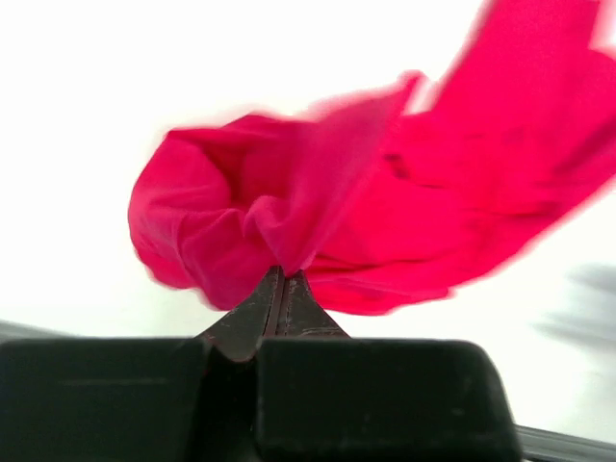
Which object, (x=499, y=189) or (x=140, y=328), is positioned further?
(x=140, y=328)

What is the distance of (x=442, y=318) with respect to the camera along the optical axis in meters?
0.41

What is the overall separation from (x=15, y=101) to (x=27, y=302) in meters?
0.19

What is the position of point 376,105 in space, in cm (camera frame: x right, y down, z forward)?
(6.2, -10.6, 31.0)

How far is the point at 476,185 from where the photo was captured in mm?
333

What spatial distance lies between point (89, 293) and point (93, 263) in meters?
0.04

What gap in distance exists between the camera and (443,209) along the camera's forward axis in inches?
12.74

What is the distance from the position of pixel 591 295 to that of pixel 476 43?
1.030 feet

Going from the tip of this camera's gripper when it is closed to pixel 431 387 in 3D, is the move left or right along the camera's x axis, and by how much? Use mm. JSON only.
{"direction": "right", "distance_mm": 16}

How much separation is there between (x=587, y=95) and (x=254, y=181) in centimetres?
28.9

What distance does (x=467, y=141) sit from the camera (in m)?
0.32

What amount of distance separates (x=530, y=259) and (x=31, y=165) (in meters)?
0.48

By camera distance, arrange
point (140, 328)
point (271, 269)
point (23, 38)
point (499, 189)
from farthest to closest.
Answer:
1. point (140, 328)
2. point (499, 189)
3. point (23, 38)
4. point (271, 269)

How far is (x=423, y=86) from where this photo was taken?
0.31 meters

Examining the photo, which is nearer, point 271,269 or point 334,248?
point 271,269

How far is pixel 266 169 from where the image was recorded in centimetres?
29.8

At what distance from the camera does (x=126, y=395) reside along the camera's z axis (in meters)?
0.03

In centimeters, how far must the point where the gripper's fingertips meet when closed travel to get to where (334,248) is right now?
16.2

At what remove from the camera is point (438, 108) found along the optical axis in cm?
31.0

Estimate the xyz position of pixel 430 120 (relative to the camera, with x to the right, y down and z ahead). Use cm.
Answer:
(10.7, -9.4, 31.1)

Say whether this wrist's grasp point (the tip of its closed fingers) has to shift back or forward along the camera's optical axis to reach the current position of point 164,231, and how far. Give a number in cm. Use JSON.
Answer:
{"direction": "forward", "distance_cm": 9.2}

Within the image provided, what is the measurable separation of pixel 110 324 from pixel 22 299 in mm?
83

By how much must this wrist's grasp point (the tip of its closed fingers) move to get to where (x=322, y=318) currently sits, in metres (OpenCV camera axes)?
(0.011, 0.004, -0.056)

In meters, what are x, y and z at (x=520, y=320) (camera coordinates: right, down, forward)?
(0.249, 0.097, 0.425)

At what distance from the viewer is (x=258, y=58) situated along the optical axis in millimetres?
291

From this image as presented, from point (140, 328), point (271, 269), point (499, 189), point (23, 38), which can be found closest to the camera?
point (271, 269)

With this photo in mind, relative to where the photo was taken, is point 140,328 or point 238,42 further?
point 140,328
